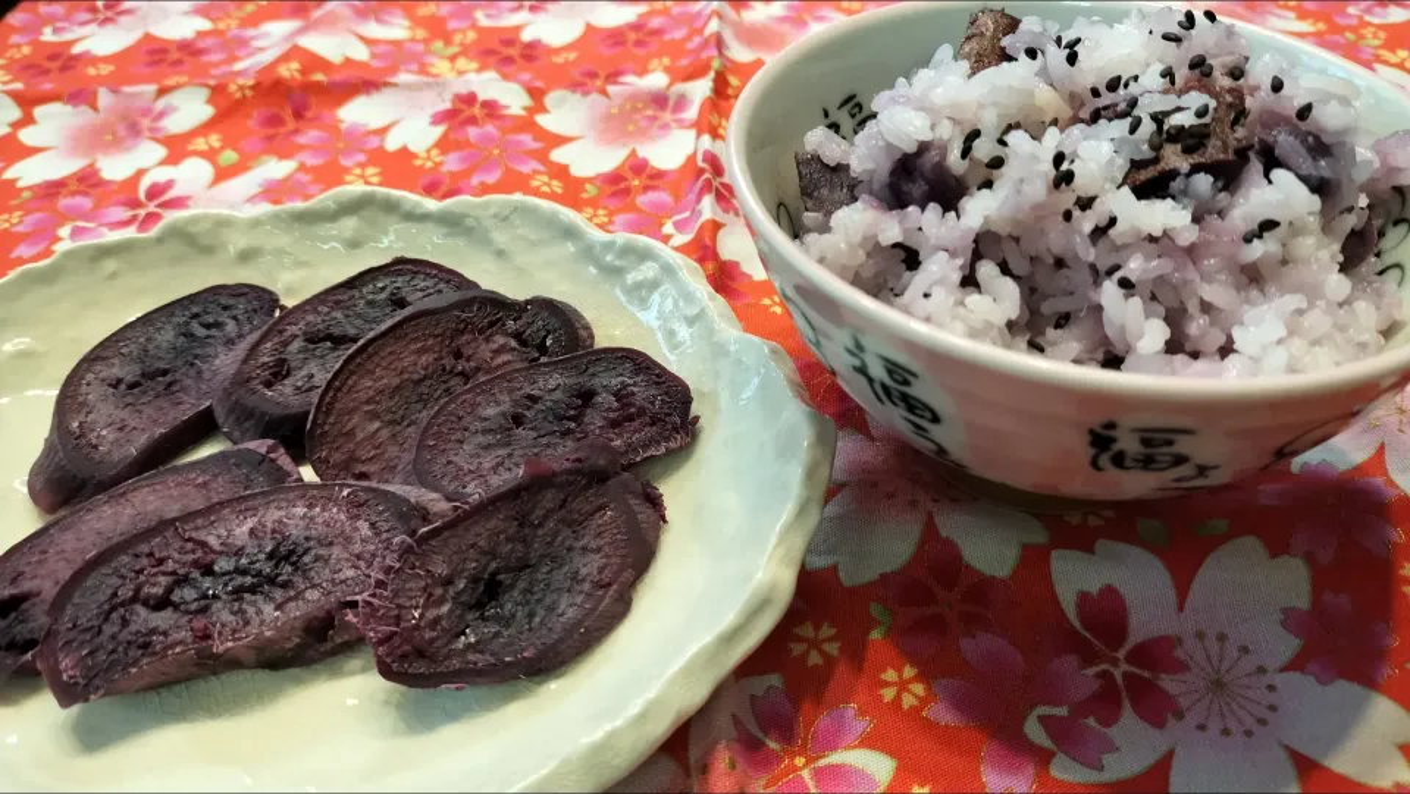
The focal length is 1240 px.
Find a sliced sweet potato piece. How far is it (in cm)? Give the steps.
Pixel: (223, 589)
Edge pixels: (35, 662), (423, 512)
Size in the image = sqrt((423 - 35)^2 + (662 - 512)^2) = 416 px
True size: about 6.5 cm
Depth = focal length * true size / size in the image = 1240 * 6.5 / 416 = 19.4 cm
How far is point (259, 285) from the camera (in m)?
0.260
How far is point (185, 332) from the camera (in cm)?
24.6
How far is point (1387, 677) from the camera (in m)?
0.187
